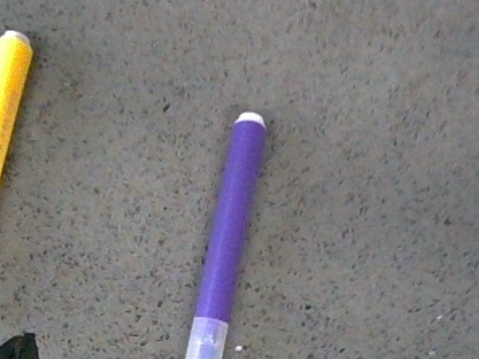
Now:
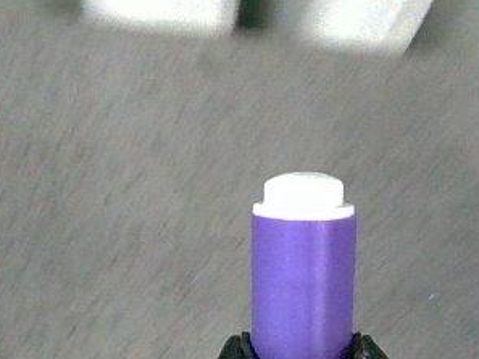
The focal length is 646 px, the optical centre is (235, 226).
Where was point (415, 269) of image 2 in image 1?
out of view
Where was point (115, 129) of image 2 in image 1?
out of view
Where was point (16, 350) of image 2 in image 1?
[204, 84]
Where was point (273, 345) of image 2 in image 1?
moved
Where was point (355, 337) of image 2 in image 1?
on the gripper
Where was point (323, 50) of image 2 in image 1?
out of view
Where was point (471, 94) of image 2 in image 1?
out of view
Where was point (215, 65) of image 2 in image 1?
out of view
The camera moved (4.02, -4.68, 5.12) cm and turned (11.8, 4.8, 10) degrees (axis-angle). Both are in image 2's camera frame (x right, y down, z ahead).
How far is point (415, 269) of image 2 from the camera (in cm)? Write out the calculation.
Match in image 1: out of view, so can't triangulate
Depth: about 29.8 cm
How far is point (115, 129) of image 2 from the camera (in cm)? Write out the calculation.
Match in image 1: out of view, so can't triangulate
Depth: about 30.9 cm
